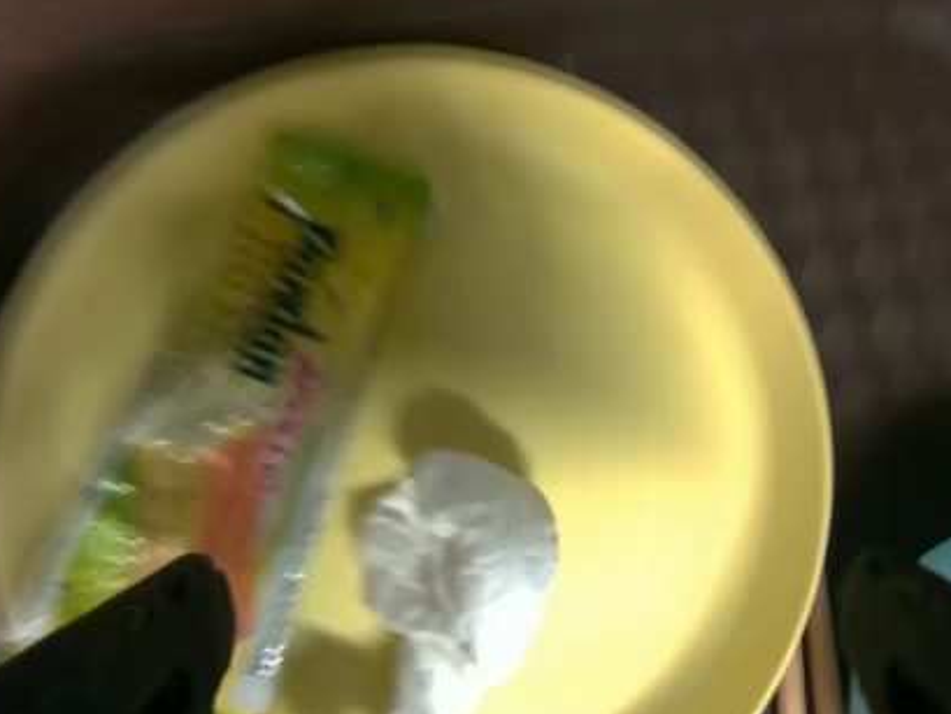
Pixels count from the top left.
Input: Robot, how far forward along the gripper's axis is the plate at <596, 354> from your fingertips? A rough figure will do.
Output: 0.10 m
Input: Operator question: is the plate at <596, 354> on the right of the gripper?
Output: Yes
